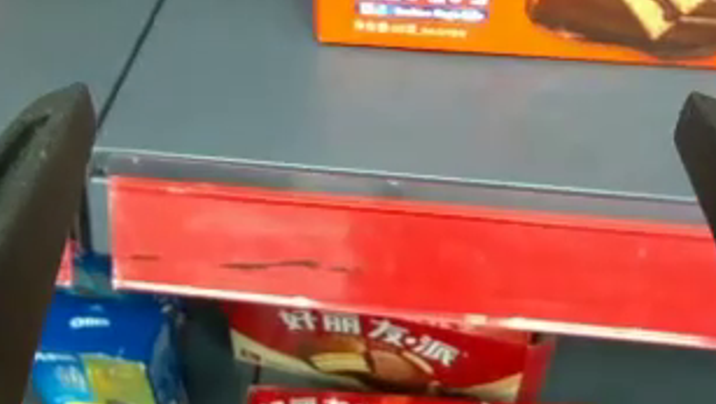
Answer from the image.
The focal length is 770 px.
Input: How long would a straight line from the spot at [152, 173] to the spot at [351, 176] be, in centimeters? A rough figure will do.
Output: 7 centimeters
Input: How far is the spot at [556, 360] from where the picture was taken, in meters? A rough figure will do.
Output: 0.63 meters
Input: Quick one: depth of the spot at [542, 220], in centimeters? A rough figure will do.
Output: 24 centimeters
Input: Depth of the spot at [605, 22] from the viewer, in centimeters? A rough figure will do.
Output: 28 centimeters
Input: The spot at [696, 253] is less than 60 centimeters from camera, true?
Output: yes
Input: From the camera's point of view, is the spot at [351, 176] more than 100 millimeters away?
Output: yes
